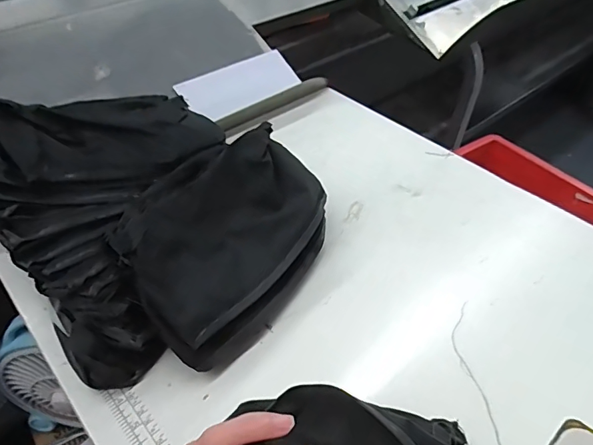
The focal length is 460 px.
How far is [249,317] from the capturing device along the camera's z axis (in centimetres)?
40.0

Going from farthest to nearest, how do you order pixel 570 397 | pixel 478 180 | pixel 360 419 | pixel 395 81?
pixel 395 81 > pixel 478 180 > pixel 570 397 > pixel 360 419

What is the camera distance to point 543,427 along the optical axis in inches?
14.16

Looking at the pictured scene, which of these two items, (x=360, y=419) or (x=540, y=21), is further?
(x=540, y=21)

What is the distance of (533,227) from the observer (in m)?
0.52

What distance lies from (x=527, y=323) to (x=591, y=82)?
2292 millimetres

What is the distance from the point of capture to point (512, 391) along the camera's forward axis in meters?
0.38

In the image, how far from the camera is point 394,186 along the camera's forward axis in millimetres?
575

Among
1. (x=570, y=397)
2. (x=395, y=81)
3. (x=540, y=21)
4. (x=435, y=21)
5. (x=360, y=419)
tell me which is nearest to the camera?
(x=360, y=419)

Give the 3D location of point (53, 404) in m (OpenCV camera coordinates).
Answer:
(-0.334, 0.251, 0.613)

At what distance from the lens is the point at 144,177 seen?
0.47m

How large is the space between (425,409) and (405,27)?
3.093 ft

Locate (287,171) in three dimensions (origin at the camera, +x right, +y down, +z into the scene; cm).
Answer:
(-1.0, -5.2, 47.2)

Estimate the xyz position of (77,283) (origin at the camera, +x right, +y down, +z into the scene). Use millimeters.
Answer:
(-187, 52, 384)

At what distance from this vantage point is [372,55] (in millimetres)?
1817

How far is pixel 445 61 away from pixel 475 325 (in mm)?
1604

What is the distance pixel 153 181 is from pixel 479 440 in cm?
37.3

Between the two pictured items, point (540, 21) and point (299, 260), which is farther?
point (540, 21)

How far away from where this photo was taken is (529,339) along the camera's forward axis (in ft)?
1.36

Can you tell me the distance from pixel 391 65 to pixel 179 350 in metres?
1.68

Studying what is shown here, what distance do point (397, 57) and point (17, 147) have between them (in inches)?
63.91

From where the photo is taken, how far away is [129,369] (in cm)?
36.3
